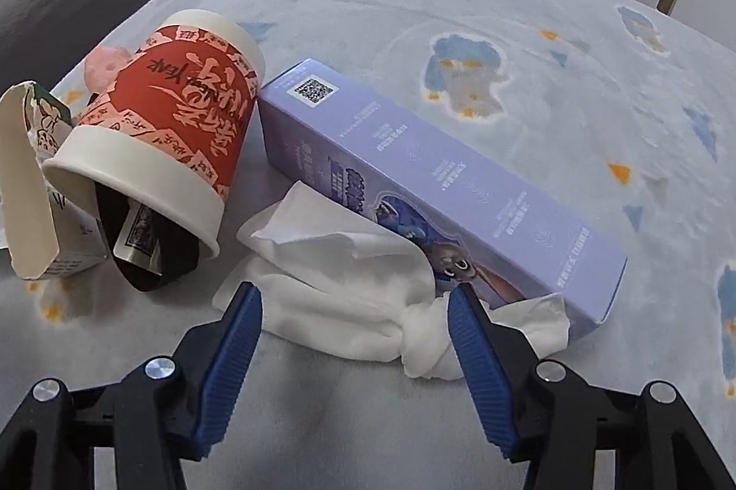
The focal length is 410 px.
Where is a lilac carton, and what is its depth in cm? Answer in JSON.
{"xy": [483, 228], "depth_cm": 12.0}
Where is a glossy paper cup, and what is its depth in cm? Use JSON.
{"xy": [160, 139], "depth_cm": 11.3}
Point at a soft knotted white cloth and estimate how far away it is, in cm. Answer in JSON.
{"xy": [347, 288], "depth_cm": 14.1}
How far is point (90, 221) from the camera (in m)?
0.15
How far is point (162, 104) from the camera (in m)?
0.12
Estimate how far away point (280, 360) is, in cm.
13.6
